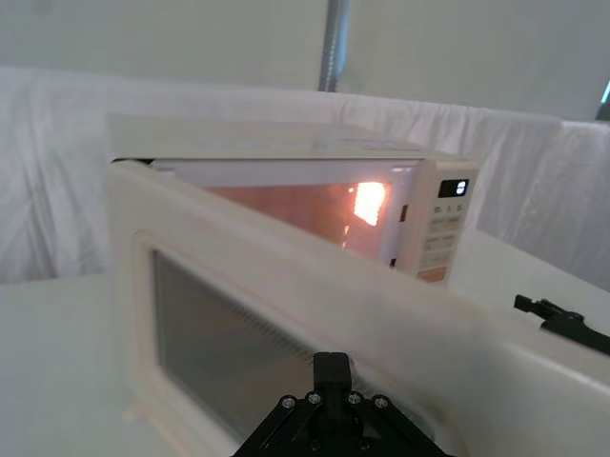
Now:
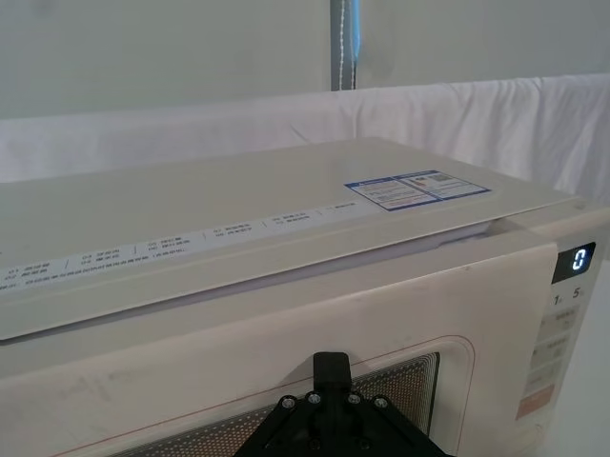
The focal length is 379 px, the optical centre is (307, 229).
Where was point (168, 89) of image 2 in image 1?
[195, 72]
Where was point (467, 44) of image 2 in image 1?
[421, 76]
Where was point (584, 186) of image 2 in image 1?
[492, 191]
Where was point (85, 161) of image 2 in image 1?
[154, 110]
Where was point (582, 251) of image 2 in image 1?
[462, 183]
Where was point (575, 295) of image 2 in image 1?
[458, 209]
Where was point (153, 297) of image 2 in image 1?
[269, 154]
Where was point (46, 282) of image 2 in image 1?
[211, 145]
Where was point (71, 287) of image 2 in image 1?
[226, 148]
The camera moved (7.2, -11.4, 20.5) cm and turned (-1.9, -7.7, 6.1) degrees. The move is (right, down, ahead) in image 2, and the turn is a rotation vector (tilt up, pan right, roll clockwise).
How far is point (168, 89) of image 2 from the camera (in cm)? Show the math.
In image 1: (195, 72)
Lens distortion: small
With the camera's turn undone = (195, 72) rotated by (1.9, 7.7, -6.1) degrees = (231, 72)
Parallax in x = 231 - 168 = 63 px
Pixels from centre = 231 - 307 = -76 px
Depth = (focal length * move right - pixels from centre * move ahead) / parallax = (379 * 7.2 - (-76) * 20.5) / 63 = (2728.8 - (-1558)) / 63 = 4286.8 / 63 = 68.0 cm
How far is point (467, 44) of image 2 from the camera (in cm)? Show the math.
In image 1: (421, 76)
Lens distortion: small
With the camera's turn undone = (421, 76) rotated by (1.9, 7.7, -6.1) degrees = (462, 38)
Parallax in y = 38 - 44 = -6 px, too small to triangulate
Depth by eye: about 84.6 cm
